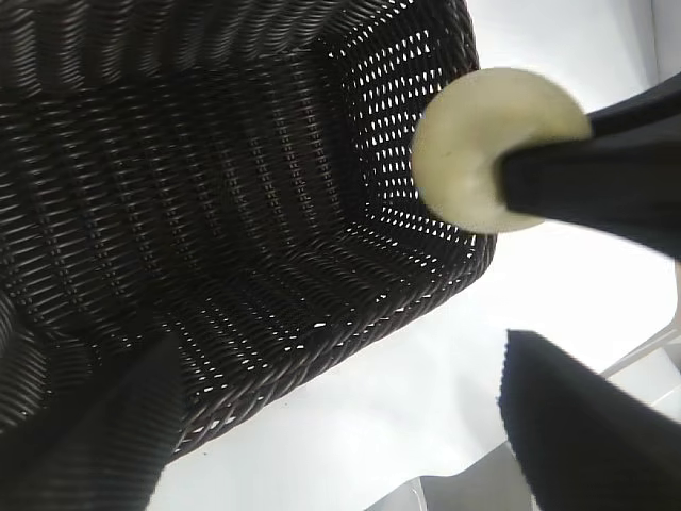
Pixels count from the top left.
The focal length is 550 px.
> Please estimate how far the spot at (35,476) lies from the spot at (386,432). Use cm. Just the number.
39.5
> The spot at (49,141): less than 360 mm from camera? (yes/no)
Yes
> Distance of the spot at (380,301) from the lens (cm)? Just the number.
25.7
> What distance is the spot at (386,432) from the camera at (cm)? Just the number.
43.0
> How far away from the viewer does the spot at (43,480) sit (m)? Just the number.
0.063
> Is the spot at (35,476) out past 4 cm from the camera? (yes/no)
Yes
